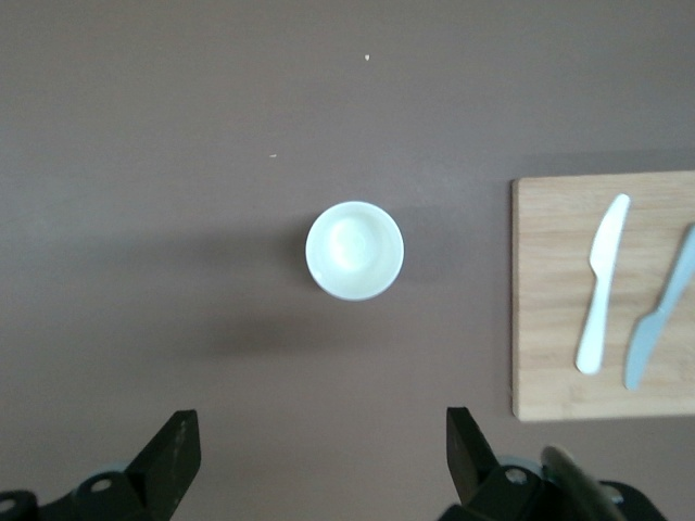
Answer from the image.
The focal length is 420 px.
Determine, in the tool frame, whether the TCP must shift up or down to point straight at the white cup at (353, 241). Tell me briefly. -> The gripper should go up.
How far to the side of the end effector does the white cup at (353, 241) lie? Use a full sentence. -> Measured sideways from the fingers, the position of the white cup at (353, 241) is 1.6 cm to the right.
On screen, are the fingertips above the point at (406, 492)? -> Yes.
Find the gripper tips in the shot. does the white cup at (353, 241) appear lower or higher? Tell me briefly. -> In the shot, the white cup at (353, 241) appears higher than the gripper tips.
